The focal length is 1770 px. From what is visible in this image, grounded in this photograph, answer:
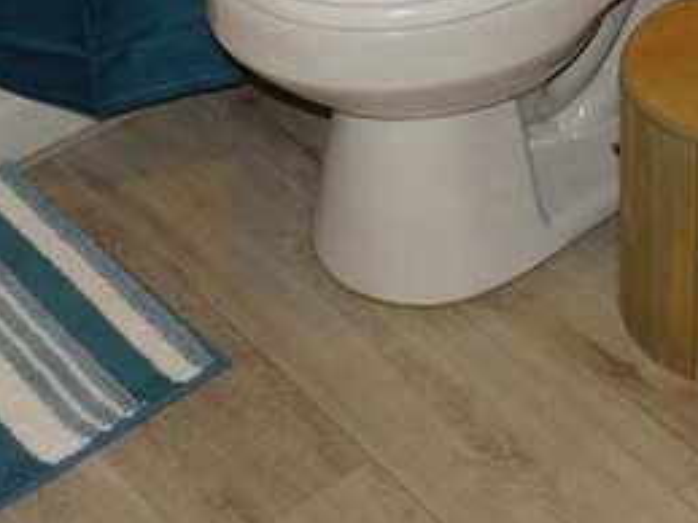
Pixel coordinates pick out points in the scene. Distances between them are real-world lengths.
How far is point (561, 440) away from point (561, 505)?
0.08 meters

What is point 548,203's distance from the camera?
6.10 ft

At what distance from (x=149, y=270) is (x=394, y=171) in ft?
1.06

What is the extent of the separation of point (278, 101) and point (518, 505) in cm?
69

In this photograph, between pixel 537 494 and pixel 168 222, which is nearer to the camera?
pixel 537 494

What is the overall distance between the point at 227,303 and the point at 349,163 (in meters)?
0.21

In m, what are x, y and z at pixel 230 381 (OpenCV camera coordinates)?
(-0.12, 0.12, 1.77)

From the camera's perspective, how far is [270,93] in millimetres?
2118

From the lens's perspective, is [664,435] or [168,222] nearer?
[664,435]

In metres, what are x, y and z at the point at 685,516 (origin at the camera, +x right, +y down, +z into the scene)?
(0.30, 0.23, 1.58)

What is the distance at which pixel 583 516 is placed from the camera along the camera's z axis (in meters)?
1.59

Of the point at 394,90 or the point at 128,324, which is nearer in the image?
the point at 394,90

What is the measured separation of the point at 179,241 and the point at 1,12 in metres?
0.30

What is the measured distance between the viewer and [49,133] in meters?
2.08

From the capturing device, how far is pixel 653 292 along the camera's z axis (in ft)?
5.46

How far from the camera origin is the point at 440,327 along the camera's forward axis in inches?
70.7

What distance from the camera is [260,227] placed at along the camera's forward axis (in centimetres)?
194

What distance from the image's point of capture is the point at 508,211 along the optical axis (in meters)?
1.79

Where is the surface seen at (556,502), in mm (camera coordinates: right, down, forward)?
(188, 219, 1606)

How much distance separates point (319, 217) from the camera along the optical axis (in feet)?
6.13

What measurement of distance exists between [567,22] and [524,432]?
1.28 feet
